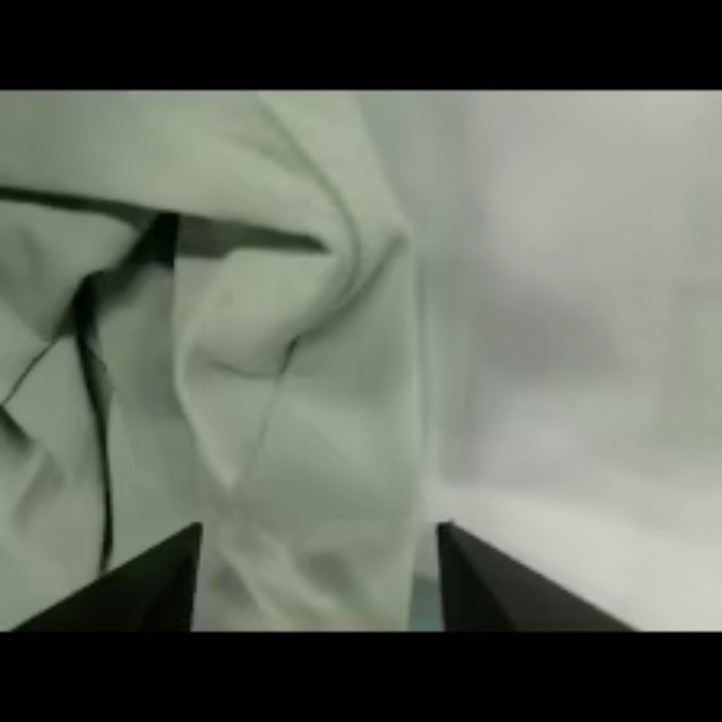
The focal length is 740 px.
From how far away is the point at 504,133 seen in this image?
13.3 centimetres

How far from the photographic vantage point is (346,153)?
148 mm

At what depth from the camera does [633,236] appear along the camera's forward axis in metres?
0.130

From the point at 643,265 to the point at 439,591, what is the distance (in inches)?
3.92

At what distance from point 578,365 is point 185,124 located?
0.311ft

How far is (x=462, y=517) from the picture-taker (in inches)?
6.89

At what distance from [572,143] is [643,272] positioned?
0.027 metres

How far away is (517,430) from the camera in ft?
0.528

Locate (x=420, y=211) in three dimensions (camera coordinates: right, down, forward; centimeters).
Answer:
(2.2, -3.8, 14.9)

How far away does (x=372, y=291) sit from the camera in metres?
0.162

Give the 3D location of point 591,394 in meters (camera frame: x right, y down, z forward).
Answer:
(0.056, -0.001, 0.150)

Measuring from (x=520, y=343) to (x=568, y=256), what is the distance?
0.020m

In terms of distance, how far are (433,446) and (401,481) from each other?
0.038ft

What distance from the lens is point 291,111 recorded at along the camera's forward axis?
0.482 feet

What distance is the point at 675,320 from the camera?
13.6cm

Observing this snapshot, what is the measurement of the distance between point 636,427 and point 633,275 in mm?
31

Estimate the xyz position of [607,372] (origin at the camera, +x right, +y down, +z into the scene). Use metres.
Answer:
(0.058, -0.006, 0.146)

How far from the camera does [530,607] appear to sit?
14.4 cm
